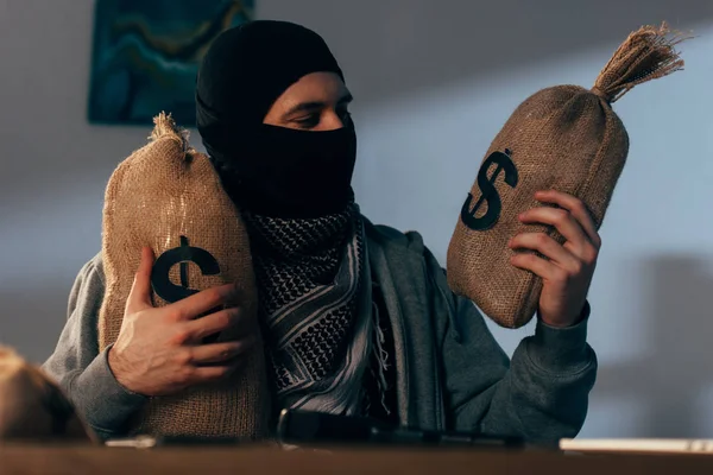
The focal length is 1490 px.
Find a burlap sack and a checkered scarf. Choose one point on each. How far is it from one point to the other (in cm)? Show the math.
Burlap sack: pixel (172, 226), depth ≈ 172.2 cm
Checkered scarf: pixel (314, 308), depth ≈ 187.7 cm
Difference across the image ≈ 18.9 cm
Depth difference = 187.7 - 172.2 = 15.5 cm
Total distance = sqrt(difference across the image^2 + depth difference^2) = sqrt(18.9^2 + 15.5^2) = 24.4 cm
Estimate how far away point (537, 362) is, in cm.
184.8
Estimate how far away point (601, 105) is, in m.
1.829
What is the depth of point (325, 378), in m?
1.875
